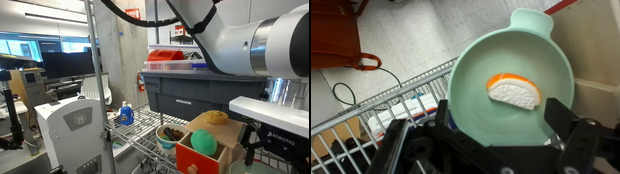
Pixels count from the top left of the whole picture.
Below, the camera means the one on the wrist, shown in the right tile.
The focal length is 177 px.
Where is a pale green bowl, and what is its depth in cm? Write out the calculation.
Location: (477, 48)
Edge pixels: (478, 38), (552, 135)
Size in the image = √((552 − 478)² + (135 − 38)²) = 122 px
Real size ≈ 11.9 cm
Depth = focal length × real size / size in the image = 177 × 11.9 / 122 = 17.3 cm
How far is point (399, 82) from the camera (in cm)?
92.8
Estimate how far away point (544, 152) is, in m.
0.091
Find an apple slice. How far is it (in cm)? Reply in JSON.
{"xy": [513, 92], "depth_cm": 18.8}
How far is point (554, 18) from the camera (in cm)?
17.1
